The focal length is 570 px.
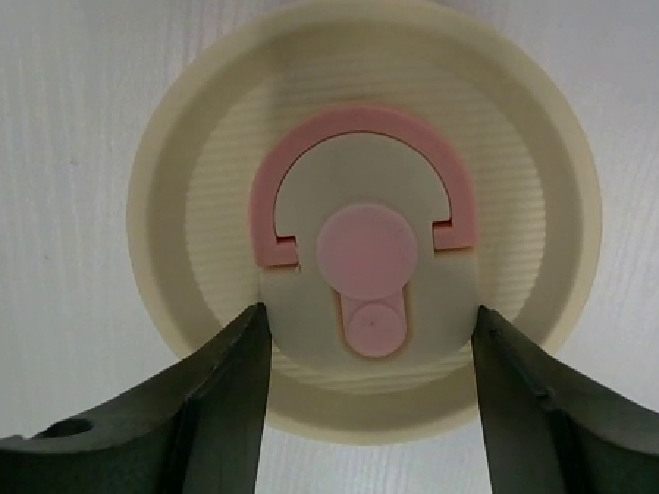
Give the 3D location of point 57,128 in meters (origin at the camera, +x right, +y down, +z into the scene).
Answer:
(-0.091, -0.040, 0.202)

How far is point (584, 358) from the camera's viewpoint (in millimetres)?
228

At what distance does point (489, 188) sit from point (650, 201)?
0.09 meters

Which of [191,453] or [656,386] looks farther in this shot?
[656,386]

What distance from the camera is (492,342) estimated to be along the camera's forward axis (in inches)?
4.91

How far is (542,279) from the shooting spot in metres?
0.15

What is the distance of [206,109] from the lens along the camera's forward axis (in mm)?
146

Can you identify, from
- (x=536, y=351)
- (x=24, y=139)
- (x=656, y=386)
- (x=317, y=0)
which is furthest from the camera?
(x=656, y=386)

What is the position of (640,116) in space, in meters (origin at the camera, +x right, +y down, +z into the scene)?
(0.108, -0.046, 0.189)

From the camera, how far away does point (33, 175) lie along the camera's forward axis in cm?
20.9

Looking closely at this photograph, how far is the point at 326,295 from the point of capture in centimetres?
14.5

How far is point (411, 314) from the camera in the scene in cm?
14.5

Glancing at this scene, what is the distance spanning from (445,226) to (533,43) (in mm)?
85

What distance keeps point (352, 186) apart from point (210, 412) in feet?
0.21

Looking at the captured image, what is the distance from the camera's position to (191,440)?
0.08 metres

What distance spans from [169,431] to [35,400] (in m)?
0.20

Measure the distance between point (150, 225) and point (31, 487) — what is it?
11.0 cm

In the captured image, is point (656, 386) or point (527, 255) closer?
point (527, 255)

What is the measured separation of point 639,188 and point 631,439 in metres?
0.16

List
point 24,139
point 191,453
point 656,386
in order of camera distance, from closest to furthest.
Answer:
point 191,453 → point 24,139 → point 656,386

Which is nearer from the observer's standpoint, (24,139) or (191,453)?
(191,453)

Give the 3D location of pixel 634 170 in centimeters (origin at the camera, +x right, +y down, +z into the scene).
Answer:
(11.0, -2.8, 19.7)

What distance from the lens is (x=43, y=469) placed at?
0.159 ft
